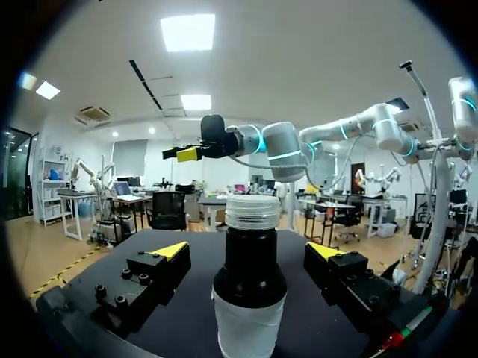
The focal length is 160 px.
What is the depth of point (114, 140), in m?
2.98
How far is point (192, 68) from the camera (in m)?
1.43
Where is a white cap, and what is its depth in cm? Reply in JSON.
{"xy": [248, 212], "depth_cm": 9.5}
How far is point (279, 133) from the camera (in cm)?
39.2
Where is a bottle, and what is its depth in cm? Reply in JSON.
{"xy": [249, 287], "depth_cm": 8.8}
